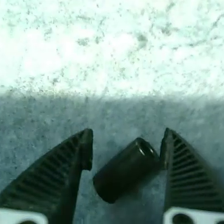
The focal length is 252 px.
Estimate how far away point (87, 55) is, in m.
0.145
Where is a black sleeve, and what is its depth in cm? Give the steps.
Location: (125, 169)
Edge pixels: (96, 192), (154, 149)
Apparent span = √((154 - 96)² + (192 - 149)²) = 72 px
True span ≈ 3.8 cm
Distance from the camera = focal length · true span / apparent span = 252 · 3.8 / 72 = 13.3 cm
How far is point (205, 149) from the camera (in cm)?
12.8
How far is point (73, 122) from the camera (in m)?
0.151
